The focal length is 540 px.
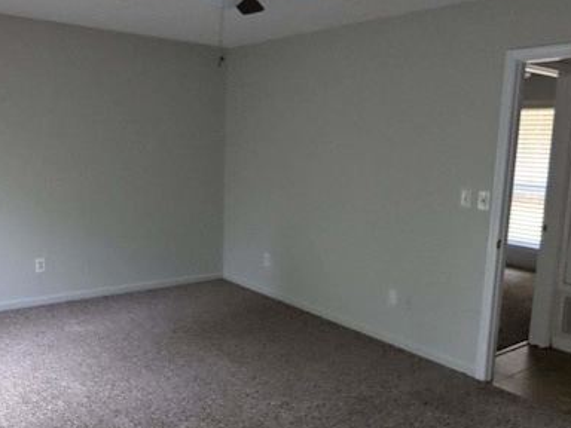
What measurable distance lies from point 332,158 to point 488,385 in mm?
2095

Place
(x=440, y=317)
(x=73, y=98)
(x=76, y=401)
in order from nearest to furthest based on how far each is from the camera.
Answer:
(x=76, y=401)
(x=440, y=317)
(x=73, y=98)

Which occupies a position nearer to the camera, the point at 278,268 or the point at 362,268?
the point at 362,268

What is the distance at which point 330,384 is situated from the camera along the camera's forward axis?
337cm

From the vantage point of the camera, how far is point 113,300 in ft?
16.2

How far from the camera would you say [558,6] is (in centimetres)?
307

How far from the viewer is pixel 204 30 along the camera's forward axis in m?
4.68

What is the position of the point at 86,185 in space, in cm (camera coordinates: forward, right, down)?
(483, -179, -26)

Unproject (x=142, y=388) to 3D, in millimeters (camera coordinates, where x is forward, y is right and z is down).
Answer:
(3192, -864, 1051)

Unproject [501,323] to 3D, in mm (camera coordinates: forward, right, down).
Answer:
(4817, 1916, 972)

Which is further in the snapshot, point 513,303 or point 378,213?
point 513,303

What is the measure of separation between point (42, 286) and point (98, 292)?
0.52m

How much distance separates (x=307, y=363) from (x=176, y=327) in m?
1.19

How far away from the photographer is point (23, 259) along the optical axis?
4581mm

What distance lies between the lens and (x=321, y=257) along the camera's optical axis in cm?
470

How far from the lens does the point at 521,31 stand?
3.25 m

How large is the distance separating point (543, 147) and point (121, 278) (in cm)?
517

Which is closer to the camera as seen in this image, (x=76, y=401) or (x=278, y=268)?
(x=76, y=401)

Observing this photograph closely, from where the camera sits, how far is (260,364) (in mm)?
3631

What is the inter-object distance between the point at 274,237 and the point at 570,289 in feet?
8.30

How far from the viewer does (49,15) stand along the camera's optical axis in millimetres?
4214

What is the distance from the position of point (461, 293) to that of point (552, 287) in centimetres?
109

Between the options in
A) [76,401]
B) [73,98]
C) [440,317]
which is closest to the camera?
[76,401]
